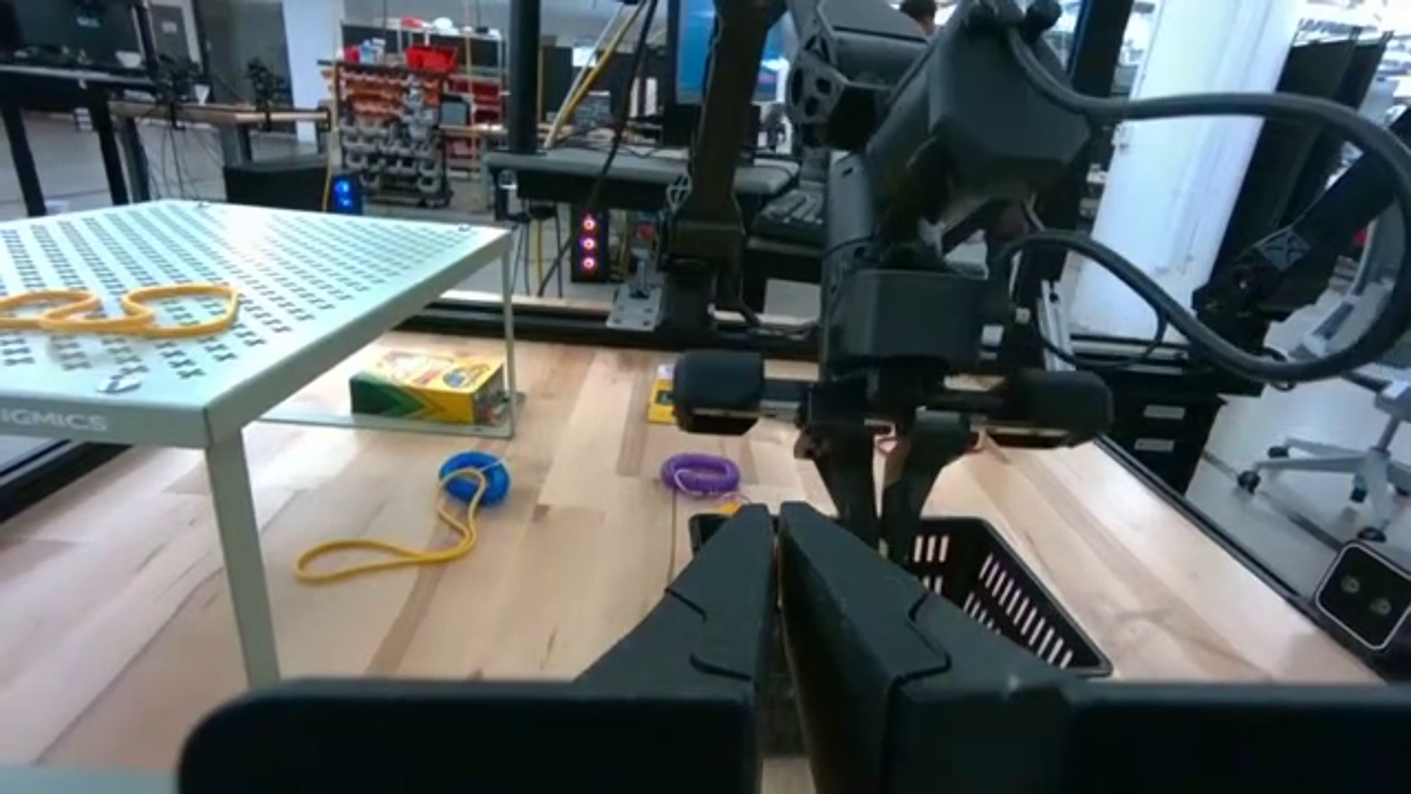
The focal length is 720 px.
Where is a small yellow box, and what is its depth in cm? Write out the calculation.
Location: (424, 387)
Endpoints: (351, 380), (505, 393)
Apparent size = √((505 − 351)² + (393 − 380)²) = 155 px
True size ≈ 11.6 cm
Distance = focal length × true size ÷ apparent size = 720 × 11.6 ÷ 155 = 53.9 cm
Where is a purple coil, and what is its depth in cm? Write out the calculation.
Location: (702, 475)
Endpoints: (662, 475), (739, 475)
Apparent size = 739 − 662 = 77 px
True size ≈ 5.4 cm
Distance = focal length × true size ÷ apparent size = 720 × 5.4 ÷ 77 = 50.5 cm
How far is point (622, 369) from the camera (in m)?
0.70
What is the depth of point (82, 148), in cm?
386.3
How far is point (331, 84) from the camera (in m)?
3.82
